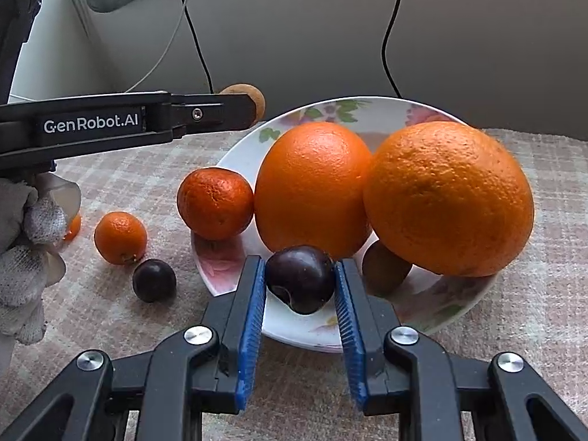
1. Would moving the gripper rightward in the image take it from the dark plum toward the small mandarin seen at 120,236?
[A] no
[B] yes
A
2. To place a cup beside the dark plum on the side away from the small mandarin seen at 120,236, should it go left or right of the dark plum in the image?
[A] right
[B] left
A
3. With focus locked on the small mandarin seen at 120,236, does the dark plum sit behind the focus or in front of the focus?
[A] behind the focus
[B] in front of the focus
B
